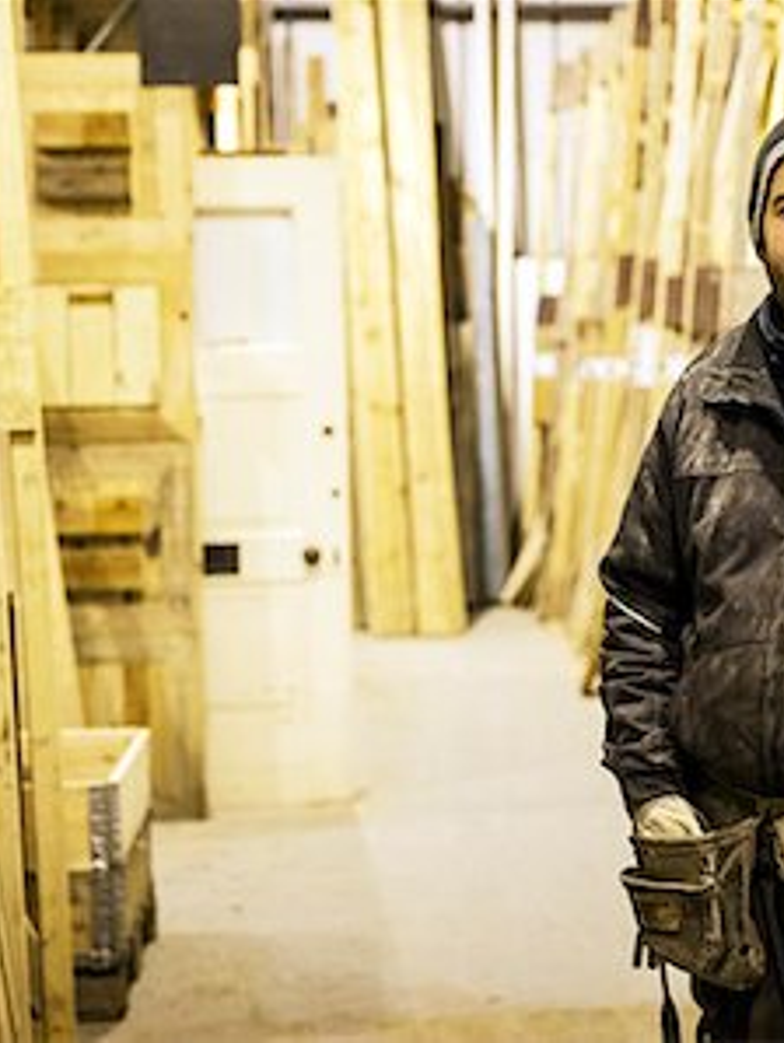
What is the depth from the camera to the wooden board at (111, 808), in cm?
393.8
